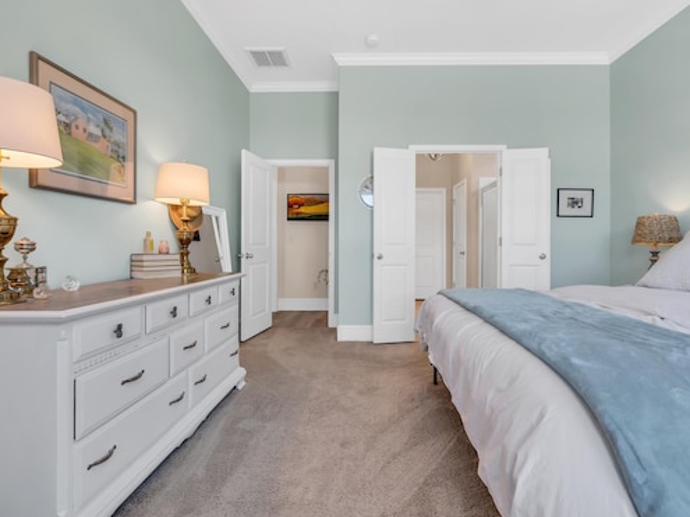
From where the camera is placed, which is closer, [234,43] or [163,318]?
[163,318]

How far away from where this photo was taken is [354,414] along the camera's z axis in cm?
212

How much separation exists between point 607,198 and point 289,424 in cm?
376

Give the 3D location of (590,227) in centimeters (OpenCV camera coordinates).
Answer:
(259, -33, 357)

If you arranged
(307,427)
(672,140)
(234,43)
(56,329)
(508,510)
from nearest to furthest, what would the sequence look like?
(508,510) → (56,329) → (307,427) → (672,140) → (234,43)

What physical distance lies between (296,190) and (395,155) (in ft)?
8.00

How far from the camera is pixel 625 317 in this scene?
4.50 ft

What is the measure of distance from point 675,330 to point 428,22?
3078mm

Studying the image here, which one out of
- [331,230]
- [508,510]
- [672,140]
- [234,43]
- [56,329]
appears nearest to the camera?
[508,510]

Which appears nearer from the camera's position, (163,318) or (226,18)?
(163,318)

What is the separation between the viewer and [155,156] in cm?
245

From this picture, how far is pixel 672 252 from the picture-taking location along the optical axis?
1957 mm

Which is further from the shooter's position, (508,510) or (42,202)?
(42,202)

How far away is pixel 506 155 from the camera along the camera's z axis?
354cm

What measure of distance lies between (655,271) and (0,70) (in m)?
3.32

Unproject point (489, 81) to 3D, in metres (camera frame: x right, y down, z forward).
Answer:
(1.55, -1.89, 3.61)

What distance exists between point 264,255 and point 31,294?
2728 millimetres

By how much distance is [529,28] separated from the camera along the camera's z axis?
311 cm

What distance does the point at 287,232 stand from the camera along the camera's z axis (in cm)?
570

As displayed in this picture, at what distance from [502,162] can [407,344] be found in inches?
84.4

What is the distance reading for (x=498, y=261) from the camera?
12.0 ft

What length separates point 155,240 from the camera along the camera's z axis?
244 cm

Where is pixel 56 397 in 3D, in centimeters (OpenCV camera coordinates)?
(-88, 42, 111)
